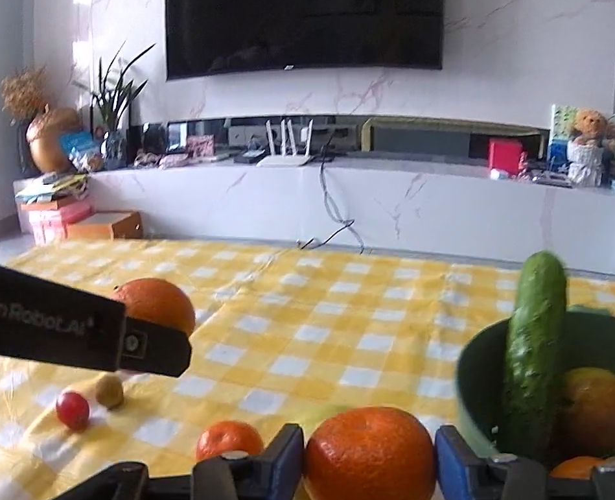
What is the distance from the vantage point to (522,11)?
1598mm

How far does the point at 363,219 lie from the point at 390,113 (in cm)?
46.9

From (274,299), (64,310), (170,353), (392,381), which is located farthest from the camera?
(274,299)

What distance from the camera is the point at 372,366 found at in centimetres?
39.4

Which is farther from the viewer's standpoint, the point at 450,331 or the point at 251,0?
the point at 251,0

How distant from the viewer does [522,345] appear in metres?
0.263

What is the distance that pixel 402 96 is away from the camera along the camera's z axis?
6.153 feet

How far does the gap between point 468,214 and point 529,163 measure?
369 mm

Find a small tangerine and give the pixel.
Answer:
[228,440]

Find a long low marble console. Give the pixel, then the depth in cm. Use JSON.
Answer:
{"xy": [378, 202], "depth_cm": 178.5}

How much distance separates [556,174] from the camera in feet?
5.498

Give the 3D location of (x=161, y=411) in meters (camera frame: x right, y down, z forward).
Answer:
(-0.115, 0.120, 0.348)

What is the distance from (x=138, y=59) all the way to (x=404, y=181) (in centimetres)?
144.9

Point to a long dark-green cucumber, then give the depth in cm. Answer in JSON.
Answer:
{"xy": [533, 356], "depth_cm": 25.4}

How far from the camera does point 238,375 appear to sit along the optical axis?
391mm

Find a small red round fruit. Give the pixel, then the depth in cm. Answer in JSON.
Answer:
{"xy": [72, 409], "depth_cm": 32.4}

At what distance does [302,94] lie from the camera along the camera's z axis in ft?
6.578

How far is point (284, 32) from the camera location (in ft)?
6.065

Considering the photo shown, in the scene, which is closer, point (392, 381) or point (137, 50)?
point (392, 381)

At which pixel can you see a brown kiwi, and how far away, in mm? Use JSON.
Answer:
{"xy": [111, 390], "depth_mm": 350}

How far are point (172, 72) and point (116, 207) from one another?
0.674 m

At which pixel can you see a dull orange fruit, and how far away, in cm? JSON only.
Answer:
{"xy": [599, 409], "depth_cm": 24.1}

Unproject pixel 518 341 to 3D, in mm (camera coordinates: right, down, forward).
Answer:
(125, 53, 267)
